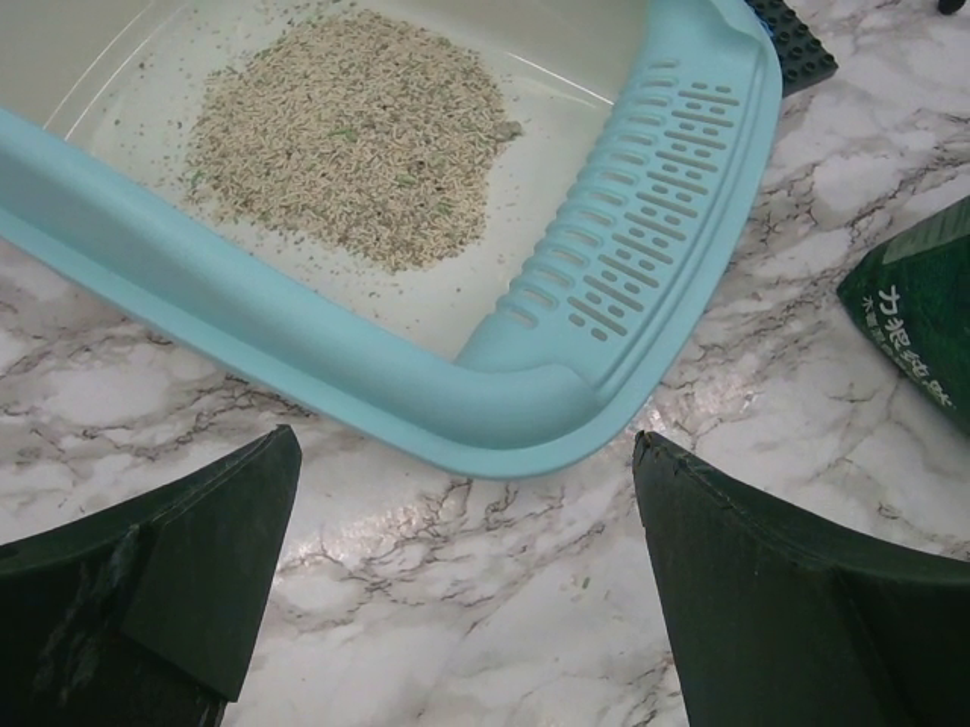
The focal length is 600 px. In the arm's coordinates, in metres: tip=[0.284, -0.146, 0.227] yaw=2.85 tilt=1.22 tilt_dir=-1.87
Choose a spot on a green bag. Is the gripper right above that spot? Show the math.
Green bag: at (904, 296)
Spot straight below the gripper: (478, 525)
Offset right in the image ≈ 0.245 m
Offset up in the image ≈ 0.122 m
Image right, in the arm's axes = (cos(yaw), sin(yaw)) = (cos(2.85), sin(2.85)) = (-0.958, 0.287)
Image up, in the arm's axes = (-sin(yaw), cos(yaw)) = (-0.287, -0.958)
Move = offset right × image right + offset up × image up = 0.245 × (-0.958, 0.287) + 0.122 × (-0.287, -0.958) = (-0.270, -0.047) m
Target = tip + move = (0.284, -0.146) + (-0.270, -0.047) = (0.014, -0.193) m
Length of the move = √((-0.270)² + (-0.047)²) = 0.274 m
Lined up (within 0.02 m)? 0.274 ≥ 0.02, so no
